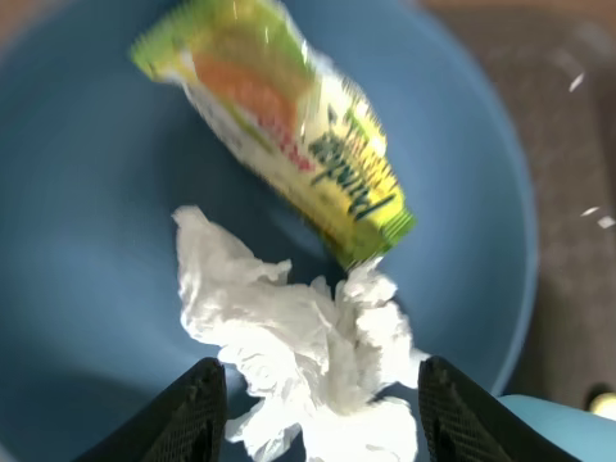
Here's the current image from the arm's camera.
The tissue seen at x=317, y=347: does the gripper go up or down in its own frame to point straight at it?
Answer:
down
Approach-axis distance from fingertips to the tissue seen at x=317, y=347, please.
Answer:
1.8 inches
